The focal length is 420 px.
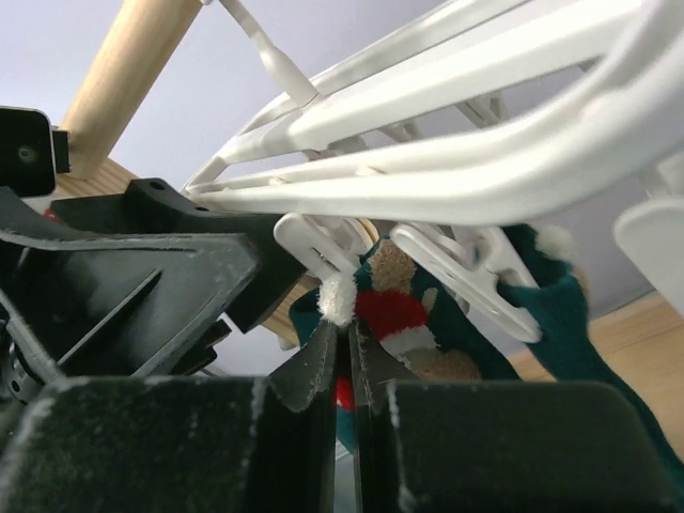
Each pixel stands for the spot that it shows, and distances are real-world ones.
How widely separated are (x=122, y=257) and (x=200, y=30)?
41.0 centimetres

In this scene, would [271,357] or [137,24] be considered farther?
[271,357]

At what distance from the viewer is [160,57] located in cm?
19.3

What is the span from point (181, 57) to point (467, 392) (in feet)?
1.775

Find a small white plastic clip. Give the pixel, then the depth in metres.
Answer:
[319,246], 0.145 metres

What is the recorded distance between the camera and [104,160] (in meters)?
0.231

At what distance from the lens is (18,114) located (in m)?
0.194

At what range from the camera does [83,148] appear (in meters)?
0.218

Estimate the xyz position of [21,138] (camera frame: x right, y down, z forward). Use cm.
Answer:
(-14.8, -5.6, 19.6)

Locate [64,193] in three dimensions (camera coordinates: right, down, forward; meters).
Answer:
(-0.141, -0.033, 0.214)

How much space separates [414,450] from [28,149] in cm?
23.4

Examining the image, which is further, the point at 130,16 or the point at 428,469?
the point at 130,16

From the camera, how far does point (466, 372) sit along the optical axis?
159 mm

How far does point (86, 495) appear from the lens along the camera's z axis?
3.0 centimetres

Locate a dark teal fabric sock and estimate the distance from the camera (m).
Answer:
[393,317], 0.153 m

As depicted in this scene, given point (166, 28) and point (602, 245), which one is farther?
point (602, 245)

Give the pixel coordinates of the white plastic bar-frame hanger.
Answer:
(460, 175)

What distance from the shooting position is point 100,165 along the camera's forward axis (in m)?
0.232

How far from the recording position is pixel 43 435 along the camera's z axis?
0.032 meters

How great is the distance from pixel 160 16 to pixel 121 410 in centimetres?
19.5
